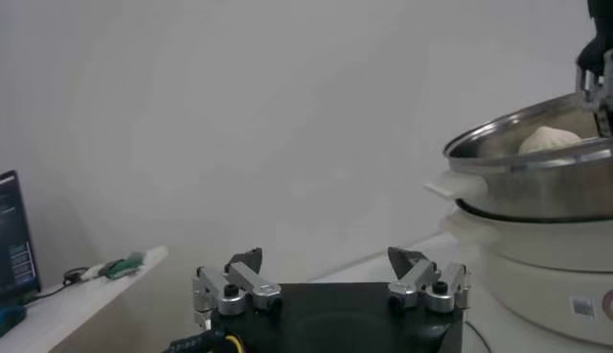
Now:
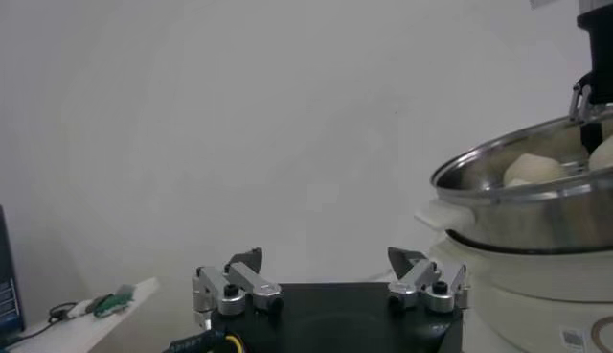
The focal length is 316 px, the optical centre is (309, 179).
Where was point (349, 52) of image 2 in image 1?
[362, 22]
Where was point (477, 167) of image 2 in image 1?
[492, 141]
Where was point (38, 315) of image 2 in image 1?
[53, 277]
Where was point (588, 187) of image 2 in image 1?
[608, 152]
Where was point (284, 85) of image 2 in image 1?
[295, 56]
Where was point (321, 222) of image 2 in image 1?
[329, 196]
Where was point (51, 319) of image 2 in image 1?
[65, 282]
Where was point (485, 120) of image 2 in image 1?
[501, 96]
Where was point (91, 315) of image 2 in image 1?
[103, 277]
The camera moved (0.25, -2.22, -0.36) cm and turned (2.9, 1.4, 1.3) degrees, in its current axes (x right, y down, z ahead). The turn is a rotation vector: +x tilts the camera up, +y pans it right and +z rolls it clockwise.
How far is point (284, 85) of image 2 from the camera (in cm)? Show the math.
In image 1: (295, 56)
Lens distortion: small
Corrected for the turn = (295, 56) rotated by (-2.9, -1.4, -1.3) degrees = (285, 74)
Disparity in y = 74 - 85 = -11 px
Pixels from centre = 74 - 179 = -105 px
Depth = (focal length · move down - pixels from centre · move ahead) / disparity = (316 · (-2.22) - (-105) · (-0.36)) / (-11) = (-701.52 - 37.8) / (-11) = -739.32 / (-11) = 67.2 cm
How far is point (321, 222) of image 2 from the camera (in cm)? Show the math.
In image 1: (329, 196)
Lens distortion: small
Corrected for the turn = (329, 196) rotated by (-2.9, -1.4, -1.3) degrees = (322, 212)
Disparity in y = 212 - 222 = -10 px
Pixels from centre = 212 - 179 = 33 px
Depth = (focal length · move down - pixels from centre · move ahead) / disparity = (316 · (-2.22) - 33 · (-0.36)) / (-10) = (-701.52 - (-11.88)) / (-10) = -689.64 / (-10) = 69.0 cm
